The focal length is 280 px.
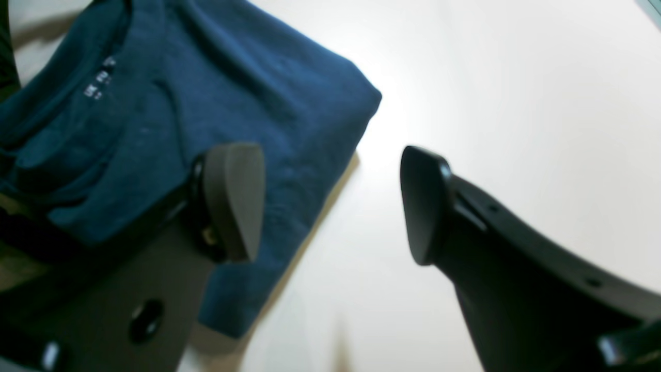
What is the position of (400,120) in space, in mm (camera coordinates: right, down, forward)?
(59, -56, 241)

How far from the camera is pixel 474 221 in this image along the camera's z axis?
0.235 ft

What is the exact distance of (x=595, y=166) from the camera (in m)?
0.247

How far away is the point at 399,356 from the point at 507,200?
147mm

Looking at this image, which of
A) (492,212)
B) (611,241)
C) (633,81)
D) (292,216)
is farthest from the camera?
(633,81)

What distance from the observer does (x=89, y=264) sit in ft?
0.184

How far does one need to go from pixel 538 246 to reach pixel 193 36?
215mm

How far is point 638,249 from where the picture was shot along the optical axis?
226 millimetres

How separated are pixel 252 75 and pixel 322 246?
0.124 meters

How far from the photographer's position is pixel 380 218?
8.40 inches

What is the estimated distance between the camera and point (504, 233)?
0.064 meters

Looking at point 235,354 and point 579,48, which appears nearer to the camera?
point 235,354

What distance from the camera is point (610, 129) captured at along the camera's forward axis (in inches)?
10.30

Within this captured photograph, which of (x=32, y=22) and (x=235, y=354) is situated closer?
(x=235, y=354)

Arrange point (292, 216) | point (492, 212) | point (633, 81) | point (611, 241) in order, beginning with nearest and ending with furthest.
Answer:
point (492, 212)
point (292, 216)
point (611, 241)
point (633, 81)

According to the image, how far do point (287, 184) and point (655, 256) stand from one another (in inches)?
11.87

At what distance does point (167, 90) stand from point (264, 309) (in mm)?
152

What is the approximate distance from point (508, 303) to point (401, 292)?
14.4 centimetres

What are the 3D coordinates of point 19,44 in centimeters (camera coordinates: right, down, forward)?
(-25.0, -11.3, 22.0)

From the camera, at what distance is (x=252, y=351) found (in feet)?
0.584

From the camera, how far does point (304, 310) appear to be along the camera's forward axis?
0.618 ft

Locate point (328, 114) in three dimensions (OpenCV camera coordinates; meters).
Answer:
(-0.002, -0.046, 0.183)

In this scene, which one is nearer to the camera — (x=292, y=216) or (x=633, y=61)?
(x=292, y=216)
